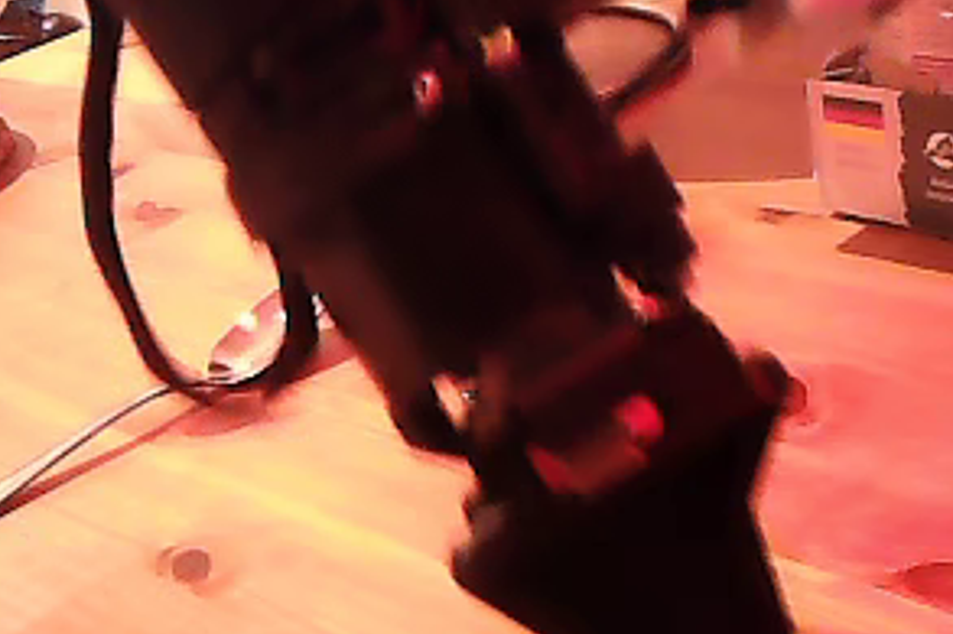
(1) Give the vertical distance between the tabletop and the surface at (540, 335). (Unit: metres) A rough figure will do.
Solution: 0.14 metres.
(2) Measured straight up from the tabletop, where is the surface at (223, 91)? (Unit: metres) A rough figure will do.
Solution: 0.18 metres.
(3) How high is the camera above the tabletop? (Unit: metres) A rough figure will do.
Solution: 0.25 metres.
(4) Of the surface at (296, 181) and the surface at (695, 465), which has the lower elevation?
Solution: The surface at (695, 465).
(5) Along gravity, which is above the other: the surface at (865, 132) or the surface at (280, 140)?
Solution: The surface at (280, 140).
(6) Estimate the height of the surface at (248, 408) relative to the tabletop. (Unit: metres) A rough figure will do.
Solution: 0.00 metres.
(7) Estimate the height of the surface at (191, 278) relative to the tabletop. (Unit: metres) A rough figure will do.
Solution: 0.00 metres.
